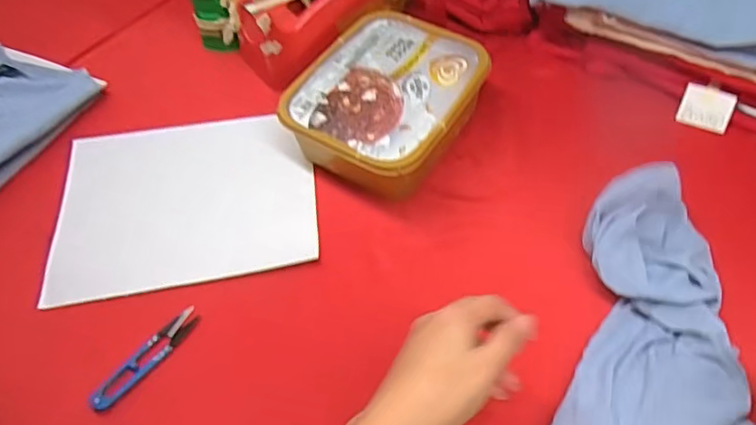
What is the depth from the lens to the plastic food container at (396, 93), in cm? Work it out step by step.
Edges: (438, 26), (326, 169)
True size parallel to the image plane ~ 19.6 cm
Apparent size = sqrt((438 - 326)**2 + (169 - 26)**2) = 182 px
Focal length ~ 550 px
Distance from the camera = focal length * true size / apparent size = 550 * 19.6 / 182 = 59.2 cm
